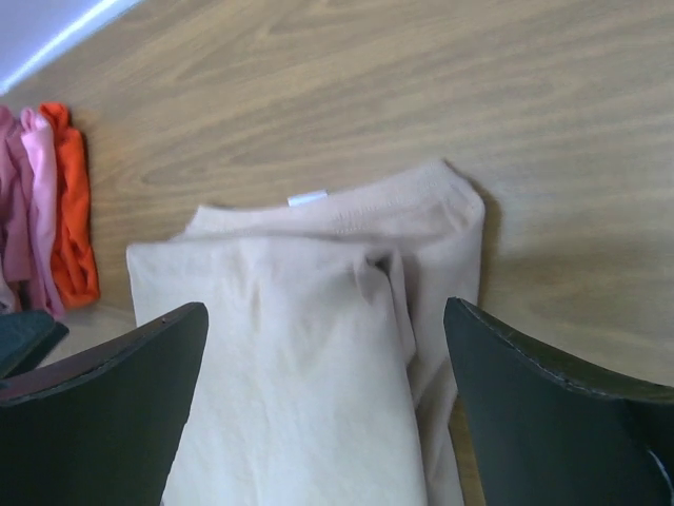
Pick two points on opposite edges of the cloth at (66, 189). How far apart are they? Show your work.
Actual span ≈ 19.5 cm
Edges: (58, 103), (78, 307)
Span in pixels = √((78 - 58)² + (307 - 103)²) = 205 px
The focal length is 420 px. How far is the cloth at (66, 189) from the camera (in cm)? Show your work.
Distance from the camera = focal length × actual span / span in pixels = 420 × 19.5 / 205 = 40.0 cm
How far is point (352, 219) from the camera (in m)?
0.23
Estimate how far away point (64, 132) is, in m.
0.39
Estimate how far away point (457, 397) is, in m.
0.21
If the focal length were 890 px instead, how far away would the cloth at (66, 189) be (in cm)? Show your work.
Distance from the camera = focal length × actual span / span in pixels = 890 × 19.5 / 205 = 84.7 cm
